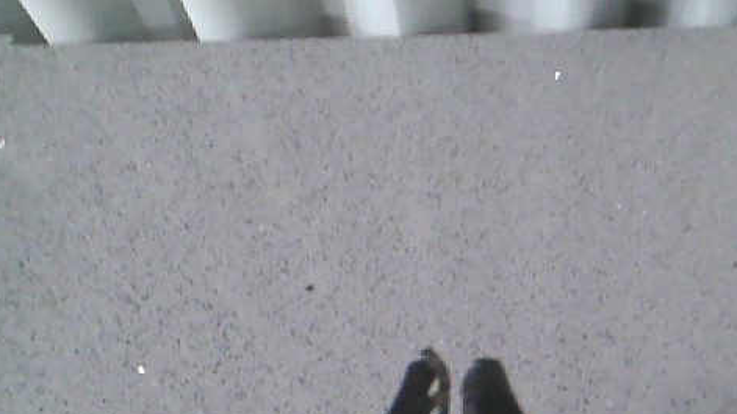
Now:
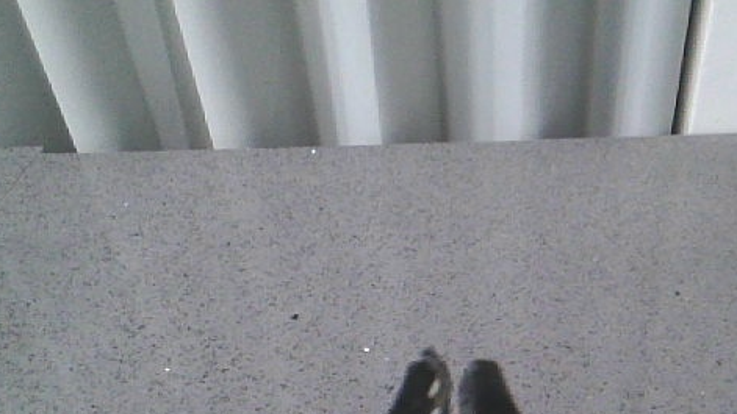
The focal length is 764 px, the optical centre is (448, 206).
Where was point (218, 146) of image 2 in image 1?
[207, 38]
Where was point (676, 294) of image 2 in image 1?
[735, 266]
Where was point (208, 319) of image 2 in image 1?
[216, 288]
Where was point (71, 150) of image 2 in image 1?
[42, 42]
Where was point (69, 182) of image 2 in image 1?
[47, 89]
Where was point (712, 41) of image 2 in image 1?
out of view
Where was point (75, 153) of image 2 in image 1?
[49, 46]
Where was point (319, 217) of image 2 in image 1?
[330, 147]
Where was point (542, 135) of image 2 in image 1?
[590, 22]
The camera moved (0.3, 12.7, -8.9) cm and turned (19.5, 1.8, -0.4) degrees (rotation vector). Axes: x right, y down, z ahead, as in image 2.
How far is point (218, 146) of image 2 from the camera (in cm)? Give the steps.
In image 1: (207, 38)
Lens distortion: small
With the camera's turn undone = (207, 38) rotated by (-19.5, -1.8, 0.4) degrees = (185, 299)
Shift in y = 299 - 146 = 153 px
Pixels from centre = 299 - 206 = 93 px
Depth = (focal length * move down - pixels from centre * move ahead) / shift = (764 * 12.7 - 93 * (-8.9)) / 153 = (9702.8 - (-827.7)) / 153 = 10530.5 / 153 = 68.8 cm
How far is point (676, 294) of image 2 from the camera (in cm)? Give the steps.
In image 1: (735, 266)
Lens distortion: small
With the camera's turn undone = (735, 266) rotated by (-19.5, -1.8, 0.4) degrees = (731, 546)
Shift in y = 546 - 294 = 252 px
Pixels from centre = 546 - 206 = 340 px
Depth = (focal length * move down - pixels from centre * move ahead) / shift = (764 * 12.7 - 340 * (-8.9)) / 252 = (9702.8 - (-3026)) / 252 = 12728.8 / 252 = 50.5 cm
